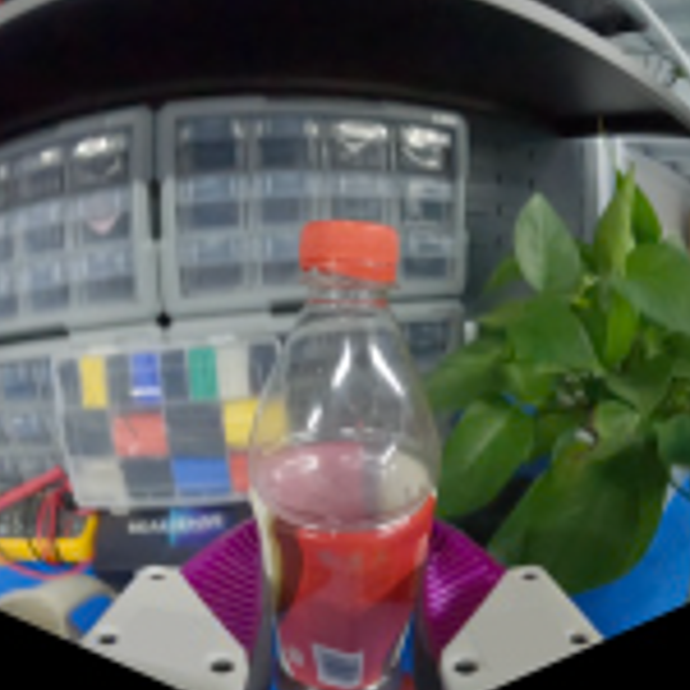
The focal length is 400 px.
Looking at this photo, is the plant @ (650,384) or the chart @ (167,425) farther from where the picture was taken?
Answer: the chart
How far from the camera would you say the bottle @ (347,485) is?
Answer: about 4 inches
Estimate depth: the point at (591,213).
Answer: about 24 inches
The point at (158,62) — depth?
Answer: about 11 inches
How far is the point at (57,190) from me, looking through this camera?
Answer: about 10 inches
